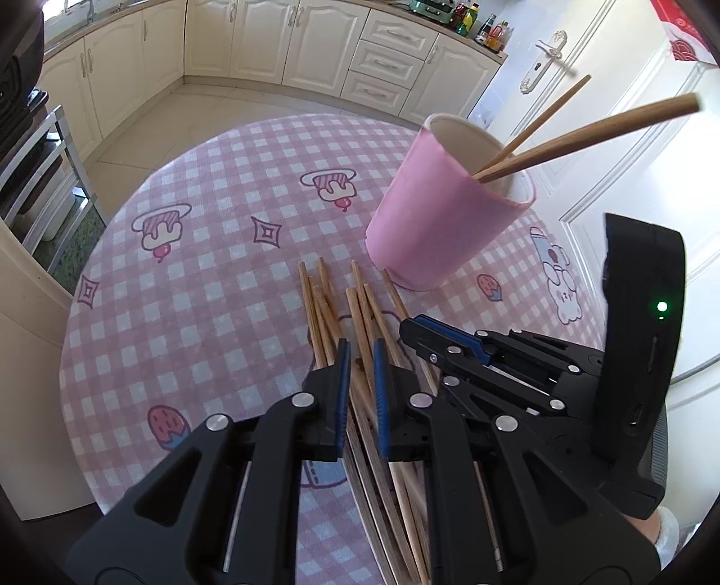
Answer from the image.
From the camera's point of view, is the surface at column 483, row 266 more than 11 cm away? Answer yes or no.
yes
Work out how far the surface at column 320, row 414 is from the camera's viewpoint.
7.6 cm
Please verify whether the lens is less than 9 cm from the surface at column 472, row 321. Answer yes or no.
no
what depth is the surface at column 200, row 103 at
125.7 cm
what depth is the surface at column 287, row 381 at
15.3 cm
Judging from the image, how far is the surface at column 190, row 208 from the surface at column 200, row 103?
172.1 cm
